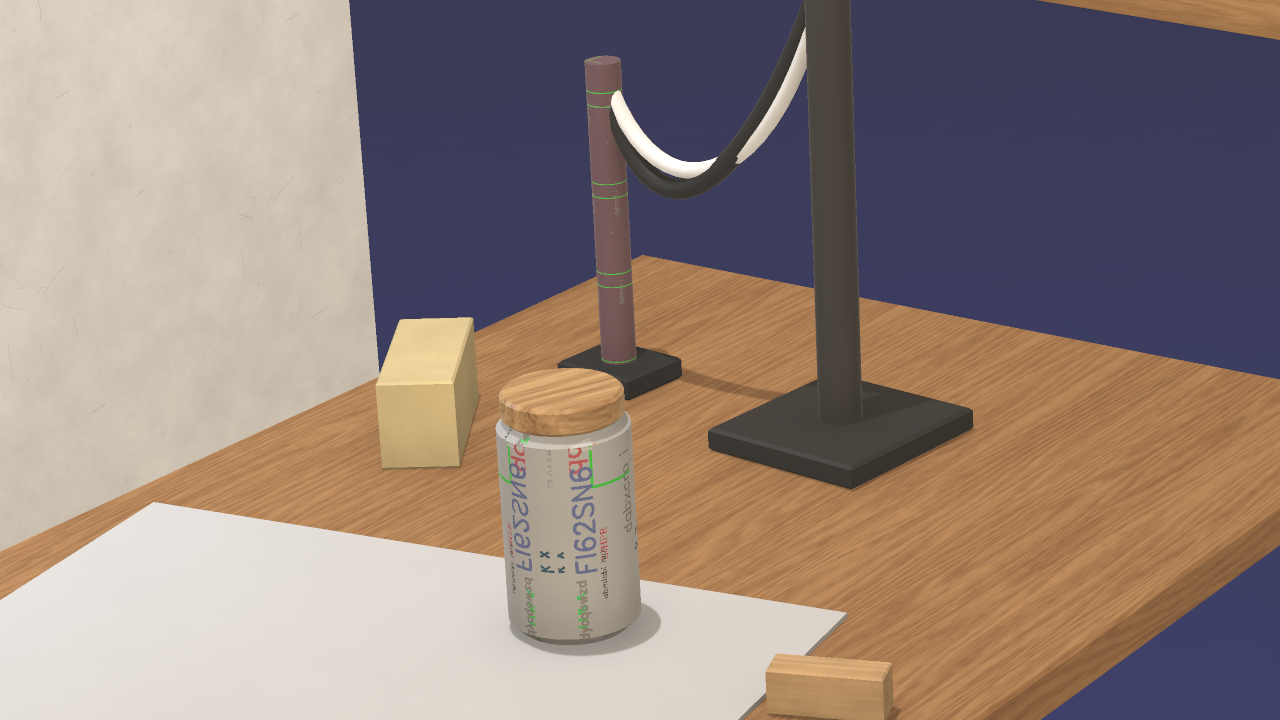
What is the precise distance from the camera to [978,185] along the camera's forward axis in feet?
15.487

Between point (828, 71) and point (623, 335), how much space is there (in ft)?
0.885

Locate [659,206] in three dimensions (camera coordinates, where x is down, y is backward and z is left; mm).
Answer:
(-212, -4703, -27)

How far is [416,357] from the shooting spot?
207.9 centimetres

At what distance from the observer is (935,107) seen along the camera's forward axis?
5.093 m

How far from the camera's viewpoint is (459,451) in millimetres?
2057

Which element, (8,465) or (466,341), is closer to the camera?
(466,341)

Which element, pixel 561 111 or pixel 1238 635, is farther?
pixel 561 111

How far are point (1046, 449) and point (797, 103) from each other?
10.316 feet

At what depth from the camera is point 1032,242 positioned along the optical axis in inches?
176.24

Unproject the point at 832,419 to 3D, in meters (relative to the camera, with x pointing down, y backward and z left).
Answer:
(0.036, -2.049, -0.116)

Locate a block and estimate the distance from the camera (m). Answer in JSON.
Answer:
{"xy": [829, 688], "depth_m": 1.706}

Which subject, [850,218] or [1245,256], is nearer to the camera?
[850,218]

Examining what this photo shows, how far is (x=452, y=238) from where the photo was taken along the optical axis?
181.70 inches

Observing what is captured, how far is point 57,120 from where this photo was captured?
7.623ft

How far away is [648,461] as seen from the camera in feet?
6.729

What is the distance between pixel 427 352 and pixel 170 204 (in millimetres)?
409

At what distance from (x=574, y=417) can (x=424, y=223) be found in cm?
294.7
